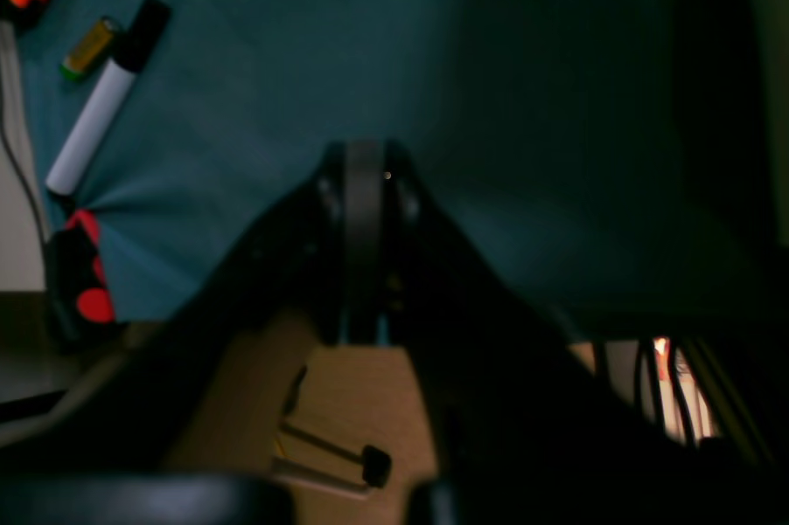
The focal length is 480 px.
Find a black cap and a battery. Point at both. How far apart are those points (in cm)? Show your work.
Black cap: pixel (135, 45), depth ≈ 25.9 cm
Battery: pixel (88, 51), depth ≈ 27.7 cm
Offset across the image ≈ 3.6 cm
Depth offset = 27.7 - 25.9 = 1.8 cm
Straight-line distance = √(offset across the image² + depth offset²) = √(3.6² + 1.8²) = 4.0 cm
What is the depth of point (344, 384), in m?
1.14
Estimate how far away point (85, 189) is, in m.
0.30
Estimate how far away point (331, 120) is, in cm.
21.3
